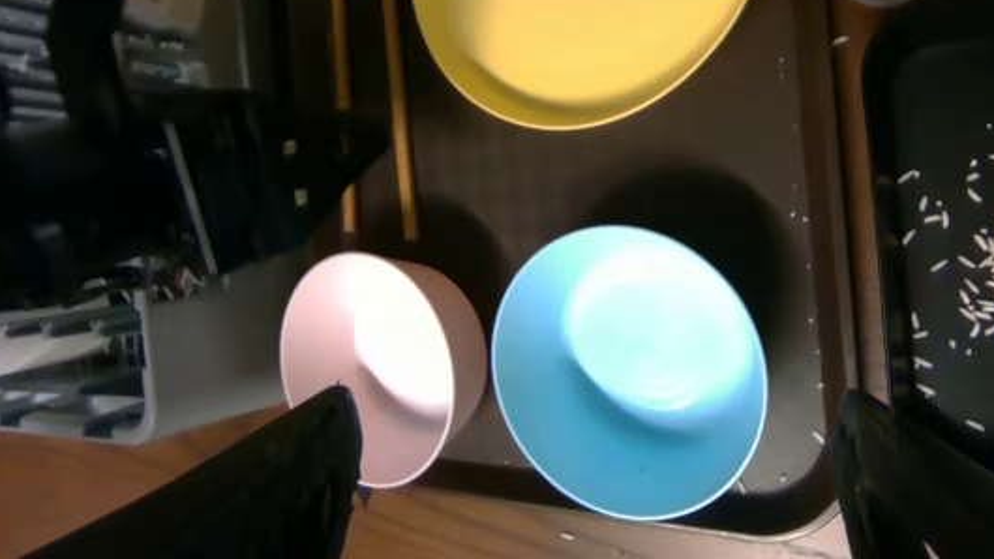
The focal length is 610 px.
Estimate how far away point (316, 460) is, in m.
0.092
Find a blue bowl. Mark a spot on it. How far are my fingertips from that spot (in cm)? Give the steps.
Where the fingertips would meet: at (587, 442), depth ≈ 9.5 cm
Blue bowl: at (625, 355), depth ≈ 28.5 cm
Forward = object depth − fingertip depth = 28.5 − 9.5 = 19.0 cm
Right of the fingertips ≈ 1.7 cm
Down from the fingertips ≈ 2.9 cm
Straight-line distance = √(forward² + right² + down²) = √(19.0² + 1.7² + 2.9²) = 19.3 cm
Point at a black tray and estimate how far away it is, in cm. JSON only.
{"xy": [951, 79], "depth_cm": 23.4}
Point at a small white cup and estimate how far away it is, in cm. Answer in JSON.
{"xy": [379, 323], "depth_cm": 35.0}
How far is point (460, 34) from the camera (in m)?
0.323
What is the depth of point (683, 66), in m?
0.269
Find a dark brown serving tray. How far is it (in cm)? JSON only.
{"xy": [713, 171], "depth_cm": 27.4}
